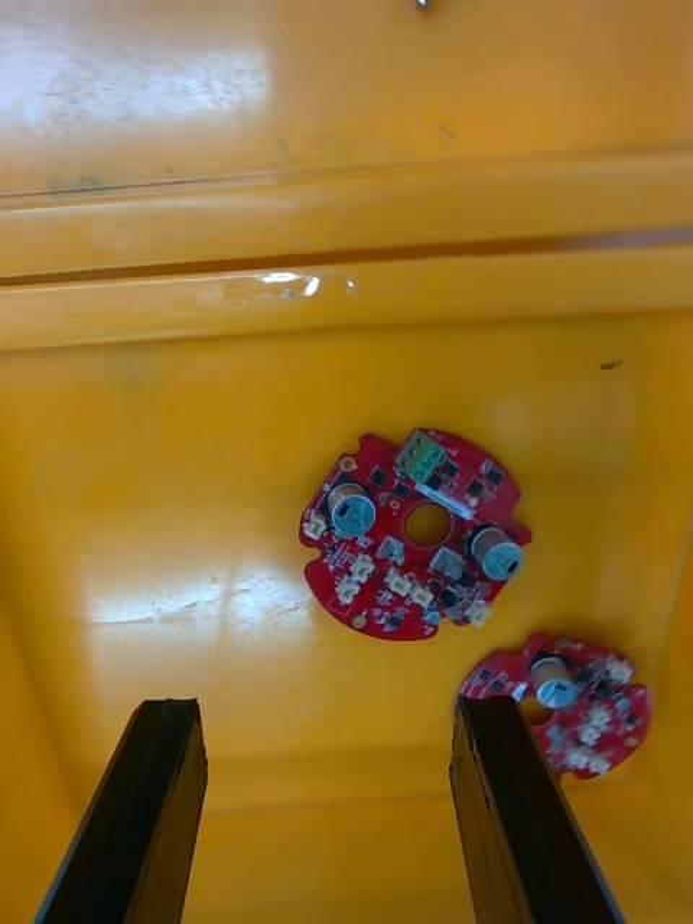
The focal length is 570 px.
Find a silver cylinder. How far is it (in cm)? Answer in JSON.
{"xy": [552, 682], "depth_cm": 24.6}
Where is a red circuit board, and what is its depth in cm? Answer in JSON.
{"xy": [605, 719], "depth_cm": 26.4}
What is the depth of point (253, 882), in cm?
28.4
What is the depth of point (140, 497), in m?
0.227
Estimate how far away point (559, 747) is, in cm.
27.5
